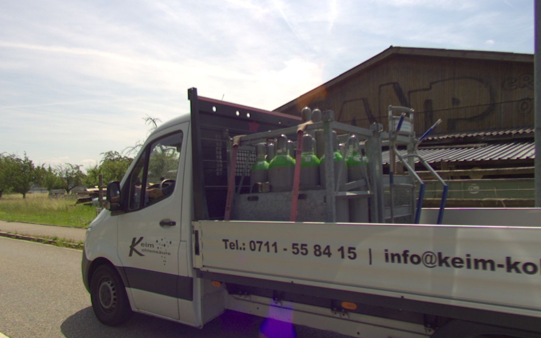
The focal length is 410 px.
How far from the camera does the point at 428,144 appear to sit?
8.49ft

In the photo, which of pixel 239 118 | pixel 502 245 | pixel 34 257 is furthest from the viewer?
pixel 34 257

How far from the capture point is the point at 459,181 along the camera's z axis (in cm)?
261

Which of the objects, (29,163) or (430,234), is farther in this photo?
(29,163)

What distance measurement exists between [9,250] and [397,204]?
1147 cm

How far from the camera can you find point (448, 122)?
267cm

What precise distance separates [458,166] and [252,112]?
1.51m

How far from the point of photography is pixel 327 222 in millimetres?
2843

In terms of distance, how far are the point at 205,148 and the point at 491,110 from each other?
216 cm

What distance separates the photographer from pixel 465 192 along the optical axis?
246cm

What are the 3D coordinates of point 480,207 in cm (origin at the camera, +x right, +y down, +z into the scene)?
(120, 22, 241)

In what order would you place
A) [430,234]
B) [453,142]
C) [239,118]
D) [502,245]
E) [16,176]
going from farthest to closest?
[16,176] → [239,118] → [453,142] → [430,234] → [502,245]

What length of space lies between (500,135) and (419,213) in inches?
34.4

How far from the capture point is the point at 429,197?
249cm

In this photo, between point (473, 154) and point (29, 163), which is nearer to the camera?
point (473, 154)

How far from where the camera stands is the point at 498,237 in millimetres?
2067

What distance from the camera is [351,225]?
2.84m

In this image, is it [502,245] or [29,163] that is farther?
[29,163]

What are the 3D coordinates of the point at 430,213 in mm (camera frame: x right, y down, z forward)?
(966, 266, 2547)

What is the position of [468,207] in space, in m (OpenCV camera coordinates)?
(1.15, 0.22, 2.45)

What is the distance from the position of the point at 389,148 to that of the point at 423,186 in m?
0.61

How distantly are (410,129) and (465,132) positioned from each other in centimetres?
68

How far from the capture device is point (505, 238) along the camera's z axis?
203 centimetres
